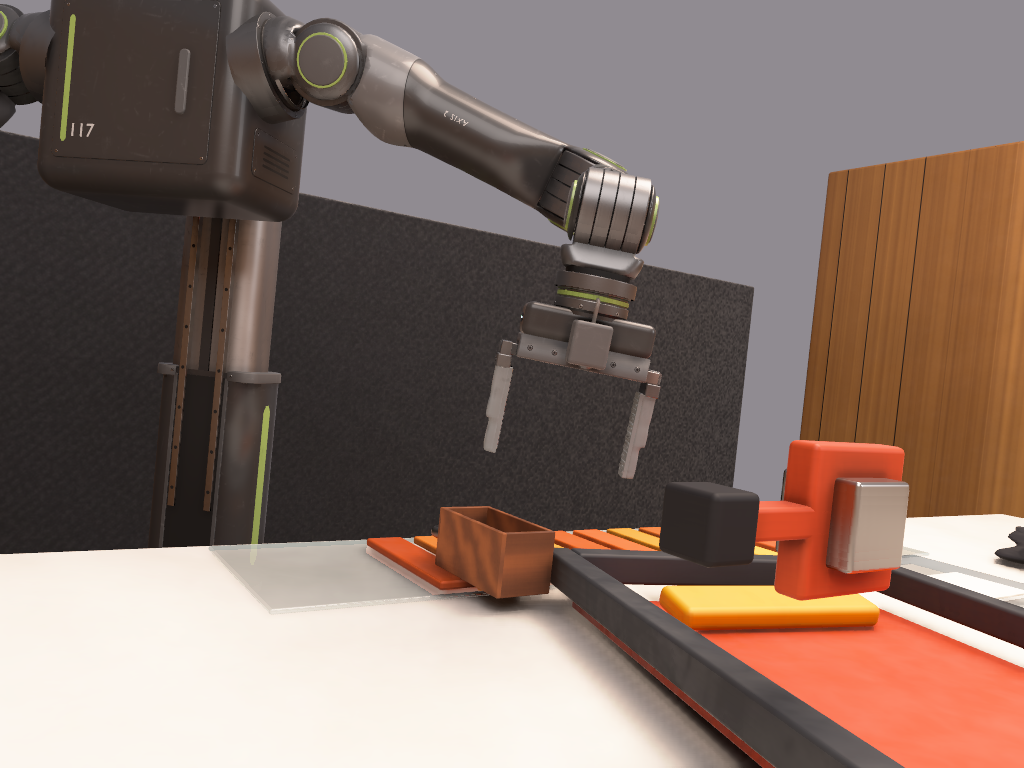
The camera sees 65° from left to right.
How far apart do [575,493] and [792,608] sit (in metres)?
2.078

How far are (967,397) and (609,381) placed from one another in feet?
3.675

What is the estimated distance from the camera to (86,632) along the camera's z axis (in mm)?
594

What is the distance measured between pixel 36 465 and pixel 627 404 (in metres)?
1.848

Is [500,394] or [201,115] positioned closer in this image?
[500,394]

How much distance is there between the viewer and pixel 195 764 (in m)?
0.428

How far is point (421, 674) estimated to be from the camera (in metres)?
0.579

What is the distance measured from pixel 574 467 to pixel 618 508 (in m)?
0.268

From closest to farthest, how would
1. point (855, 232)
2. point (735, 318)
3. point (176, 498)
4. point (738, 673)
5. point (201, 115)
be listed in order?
point (738, 673)
point (201, 115)
point (176, 498)
point (855, 232)
point (735, 318)

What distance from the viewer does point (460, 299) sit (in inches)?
98.30

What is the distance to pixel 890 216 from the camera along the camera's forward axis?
2705 millimetres

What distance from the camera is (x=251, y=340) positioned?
1197 mm

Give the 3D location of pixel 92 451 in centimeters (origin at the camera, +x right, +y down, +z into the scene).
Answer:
(-102.5, 16.5, 196.3)

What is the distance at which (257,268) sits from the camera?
1.193 meters

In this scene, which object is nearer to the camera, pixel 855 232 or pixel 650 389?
pixel 650 389

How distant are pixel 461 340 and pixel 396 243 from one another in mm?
363

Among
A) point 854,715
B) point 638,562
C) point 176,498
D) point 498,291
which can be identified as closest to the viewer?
point 854,715

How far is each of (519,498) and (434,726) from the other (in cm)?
218.6

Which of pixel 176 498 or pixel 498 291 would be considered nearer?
pixel 176 498

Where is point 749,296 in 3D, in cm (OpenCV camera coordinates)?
(95.4, -35.1, 322.7)

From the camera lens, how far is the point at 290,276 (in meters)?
2.198

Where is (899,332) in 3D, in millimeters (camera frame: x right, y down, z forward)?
(1278, -170, 2649)

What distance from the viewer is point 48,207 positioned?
6.146 ft
